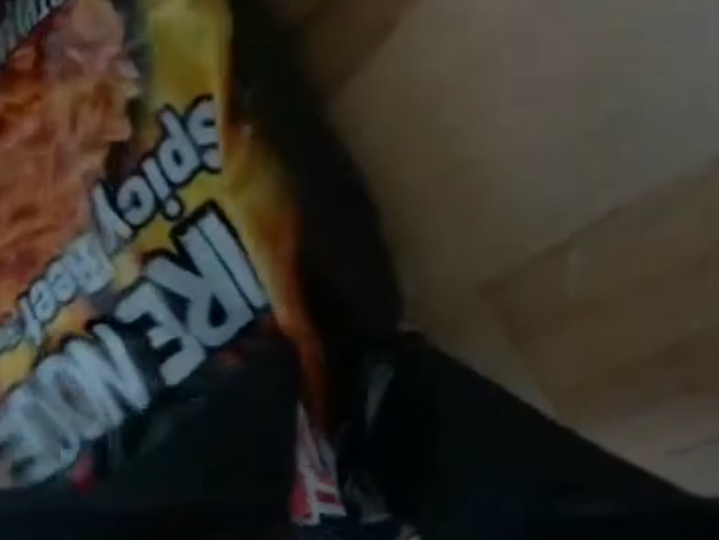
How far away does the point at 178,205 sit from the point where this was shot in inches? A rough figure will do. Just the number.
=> 4
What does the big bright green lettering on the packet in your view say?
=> The big lettering on the packet isn't green; it's whitish with dark outlines.
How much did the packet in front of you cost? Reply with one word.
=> Unknown
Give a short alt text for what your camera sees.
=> Spicy beef noodle packet over a wooden surface
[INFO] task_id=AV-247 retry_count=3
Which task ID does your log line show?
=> AV-247
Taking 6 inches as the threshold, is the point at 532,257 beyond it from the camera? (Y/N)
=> N
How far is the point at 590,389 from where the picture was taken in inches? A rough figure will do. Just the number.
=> 4
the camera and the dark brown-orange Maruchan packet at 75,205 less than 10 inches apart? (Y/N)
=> Y
